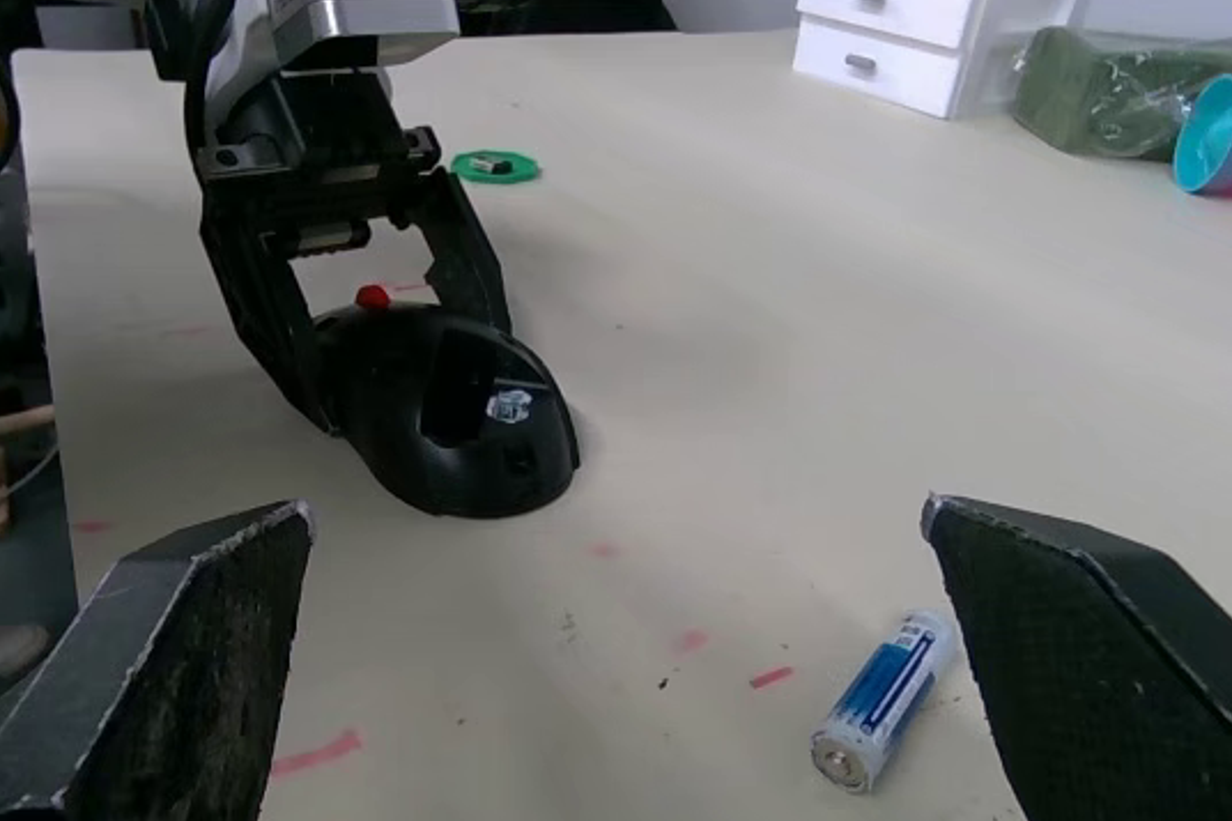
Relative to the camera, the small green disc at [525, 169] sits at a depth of four hundred ninety-one millimetres.
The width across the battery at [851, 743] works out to thirteen millimetres.
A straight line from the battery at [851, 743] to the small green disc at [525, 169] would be three hundred ninety-one millimetres long.
